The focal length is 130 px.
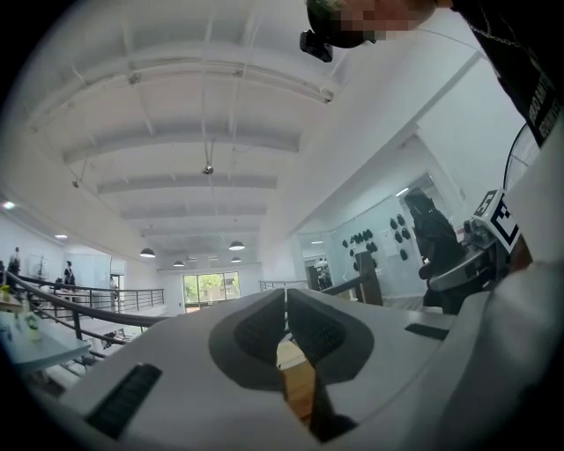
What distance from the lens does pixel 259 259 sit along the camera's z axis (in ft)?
20.27

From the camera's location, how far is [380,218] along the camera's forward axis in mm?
2784

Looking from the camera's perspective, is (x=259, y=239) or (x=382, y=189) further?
(x=259, y=239)

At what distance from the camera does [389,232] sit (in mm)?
2578

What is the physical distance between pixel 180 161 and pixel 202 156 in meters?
0.51

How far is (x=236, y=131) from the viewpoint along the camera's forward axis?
1.98 metres

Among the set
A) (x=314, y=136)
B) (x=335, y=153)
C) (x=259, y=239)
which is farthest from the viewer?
(x=259, y=239)

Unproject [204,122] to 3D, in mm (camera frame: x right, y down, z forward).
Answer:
(-956, -1234, 1235)

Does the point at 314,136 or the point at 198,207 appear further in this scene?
the point at 198,207

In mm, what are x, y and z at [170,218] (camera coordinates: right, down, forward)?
(-3791, -220, 3700)

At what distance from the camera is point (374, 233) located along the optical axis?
292.6 centimetres

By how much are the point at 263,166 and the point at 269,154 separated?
370mm

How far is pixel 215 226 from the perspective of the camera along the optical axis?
4.94 metres

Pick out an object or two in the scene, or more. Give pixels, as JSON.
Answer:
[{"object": "table", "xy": [298, 388]}]

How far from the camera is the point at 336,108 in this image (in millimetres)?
1470

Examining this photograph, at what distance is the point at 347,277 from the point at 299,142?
3.89 meters

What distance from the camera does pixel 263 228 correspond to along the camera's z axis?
5.18m

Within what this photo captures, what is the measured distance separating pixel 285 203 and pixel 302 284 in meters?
1.93
